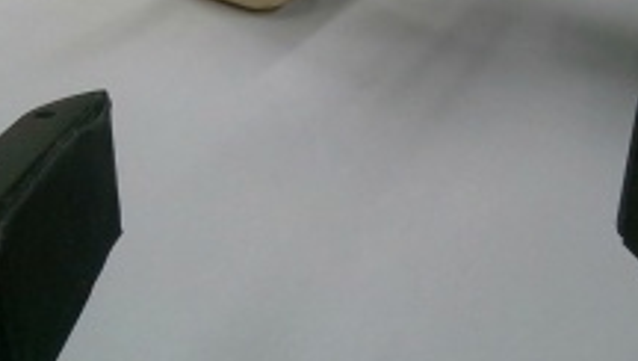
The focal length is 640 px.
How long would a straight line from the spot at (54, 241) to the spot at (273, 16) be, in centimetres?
Around 32.8 centimetres.
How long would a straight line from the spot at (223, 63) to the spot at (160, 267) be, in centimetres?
Around 14.0 centimetres.
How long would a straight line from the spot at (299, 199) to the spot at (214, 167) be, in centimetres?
Around 4.1 centimetres.
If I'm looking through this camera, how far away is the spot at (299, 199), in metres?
It's 0.277 metres away.
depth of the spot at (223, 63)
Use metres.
Maybe 0.344 metres.
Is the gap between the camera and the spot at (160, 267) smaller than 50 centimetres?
yep
